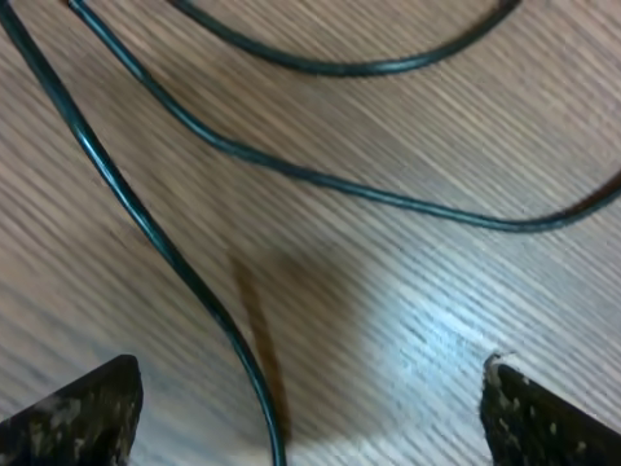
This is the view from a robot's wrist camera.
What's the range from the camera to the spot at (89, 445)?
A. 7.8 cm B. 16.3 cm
A
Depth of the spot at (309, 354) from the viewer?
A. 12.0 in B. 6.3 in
B
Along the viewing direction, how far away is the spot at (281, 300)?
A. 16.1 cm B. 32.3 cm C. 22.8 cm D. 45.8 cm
A
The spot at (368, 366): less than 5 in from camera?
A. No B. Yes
A
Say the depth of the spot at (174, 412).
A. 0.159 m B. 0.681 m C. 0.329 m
A
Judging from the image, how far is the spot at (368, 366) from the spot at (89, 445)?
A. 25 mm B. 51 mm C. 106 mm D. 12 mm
C
